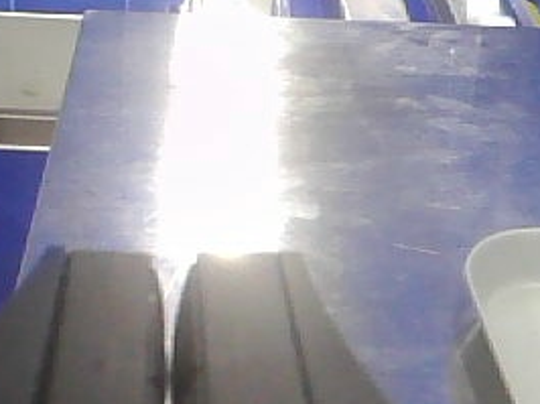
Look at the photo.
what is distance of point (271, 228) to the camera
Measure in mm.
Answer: 381 mm
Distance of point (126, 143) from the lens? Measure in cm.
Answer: 42.2 cm
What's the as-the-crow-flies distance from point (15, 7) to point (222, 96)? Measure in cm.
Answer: 16.3 cm
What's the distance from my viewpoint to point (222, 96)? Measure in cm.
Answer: 46.3 cm
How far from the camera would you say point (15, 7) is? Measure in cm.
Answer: 55.1 cm
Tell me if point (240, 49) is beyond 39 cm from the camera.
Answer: yep
